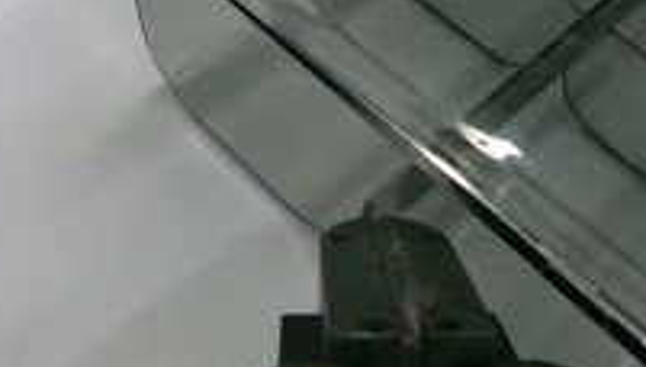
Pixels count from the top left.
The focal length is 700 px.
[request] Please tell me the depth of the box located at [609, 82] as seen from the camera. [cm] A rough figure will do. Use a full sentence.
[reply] The box located at [609, 82] sits 16 cm from the camera.
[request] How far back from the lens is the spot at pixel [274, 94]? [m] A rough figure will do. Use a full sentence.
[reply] The spot at pixel [274, 94] appears at a camera distance of 0.11 m.
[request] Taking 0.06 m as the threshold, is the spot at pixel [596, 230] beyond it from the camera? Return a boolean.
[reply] True
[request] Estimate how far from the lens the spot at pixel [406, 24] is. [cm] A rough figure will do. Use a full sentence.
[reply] In camera coordinates, the spot at pixel [406, 24] has a depth of 16 cm.
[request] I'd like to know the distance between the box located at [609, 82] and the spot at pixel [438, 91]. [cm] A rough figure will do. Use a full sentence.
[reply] The real-world distance between the box located at [609, 82] and the spot at pixel [438, 91] is approximately 4 cm.
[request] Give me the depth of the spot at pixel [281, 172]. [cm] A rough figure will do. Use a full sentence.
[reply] The distance from the camera to the spot at pixel [281, 172] is 13 cm.
